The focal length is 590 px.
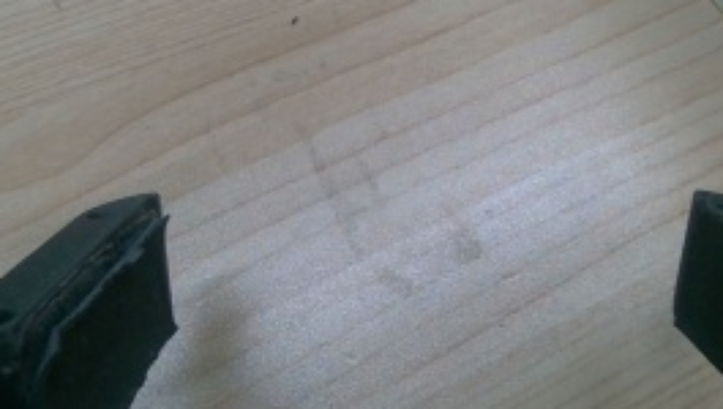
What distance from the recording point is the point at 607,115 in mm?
135

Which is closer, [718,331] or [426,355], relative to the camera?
[718,331]

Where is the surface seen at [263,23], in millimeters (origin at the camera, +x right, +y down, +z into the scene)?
(-24, -44, 143)

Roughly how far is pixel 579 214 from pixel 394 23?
6.3 centimetres

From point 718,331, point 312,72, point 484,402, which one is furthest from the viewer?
point 312,72

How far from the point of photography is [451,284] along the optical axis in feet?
0.40

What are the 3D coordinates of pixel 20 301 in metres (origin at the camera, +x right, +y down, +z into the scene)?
(-0.036, 0.010, 0.062)

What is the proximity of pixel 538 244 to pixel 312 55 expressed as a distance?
67 millimetres

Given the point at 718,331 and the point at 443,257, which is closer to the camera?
the point at 718,331

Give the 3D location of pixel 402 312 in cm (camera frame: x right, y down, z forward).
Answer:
(0.8, 2.1, 11.8)

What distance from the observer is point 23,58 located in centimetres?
13.8

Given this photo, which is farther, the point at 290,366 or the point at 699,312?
the point at 290,366

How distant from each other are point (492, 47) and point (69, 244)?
105 millimetres

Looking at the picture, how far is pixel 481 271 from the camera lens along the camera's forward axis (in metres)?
0.12

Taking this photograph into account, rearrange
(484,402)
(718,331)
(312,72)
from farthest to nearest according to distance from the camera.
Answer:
1. (312,72)
2. (484,402)
3. (718,331)

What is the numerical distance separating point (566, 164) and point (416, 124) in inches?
1.35

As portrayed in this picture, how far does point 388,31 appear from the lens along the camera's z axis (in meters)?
0.14

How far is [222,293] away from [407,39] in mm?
73

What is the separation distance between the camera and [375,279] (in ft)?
0.40

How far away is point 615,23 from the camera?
5.69 inches

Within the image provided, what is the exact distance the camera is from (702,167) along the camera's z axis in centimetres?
13.1

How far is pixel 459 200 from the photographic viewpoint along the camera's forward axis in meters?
0.13

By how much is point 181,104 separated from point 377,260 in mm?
57
